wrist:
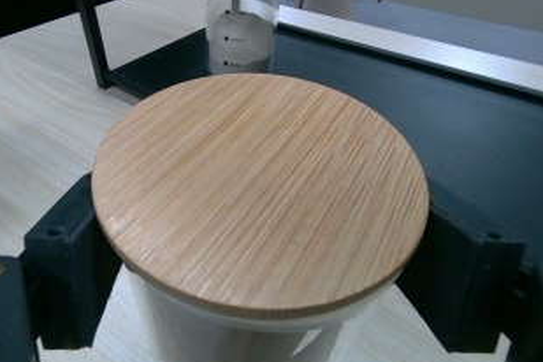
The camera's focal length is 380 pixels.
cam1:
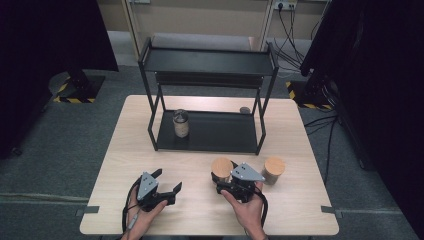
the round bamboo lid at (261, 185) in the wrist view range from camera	68mm
